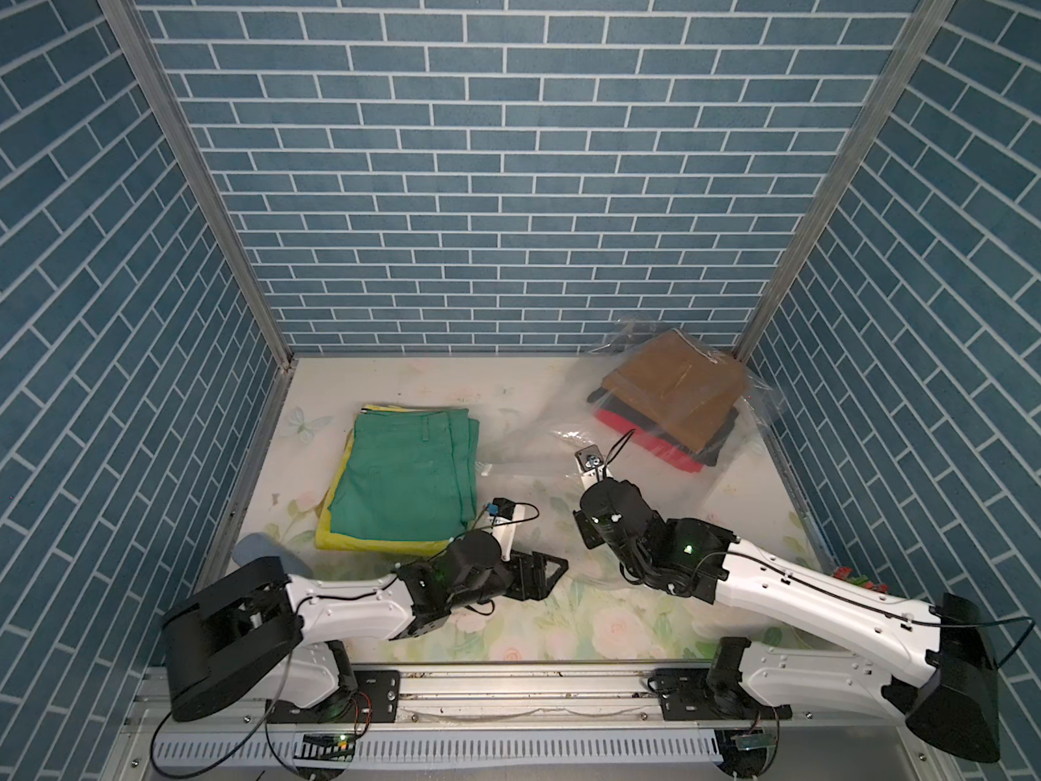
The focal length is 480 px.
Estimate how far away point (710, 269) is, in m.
1.078
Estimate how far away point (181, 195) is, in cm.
87.3
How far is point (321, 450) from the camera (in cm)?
105.4
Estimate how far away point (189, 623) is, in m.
0.450
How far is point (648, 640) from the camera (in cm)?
81.3
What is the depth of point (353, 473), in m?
0.909
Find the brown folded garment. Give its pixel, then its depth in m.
(673, 381), 1.076 m
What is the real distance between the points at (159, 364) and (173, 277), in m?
0.159
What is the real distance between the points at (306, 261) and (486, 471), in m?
0.612
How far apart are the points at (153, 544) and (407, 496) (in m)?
0.417
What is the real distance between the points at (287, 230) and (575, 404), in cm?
73.8
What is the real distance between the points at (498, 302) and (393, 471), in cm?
47.8
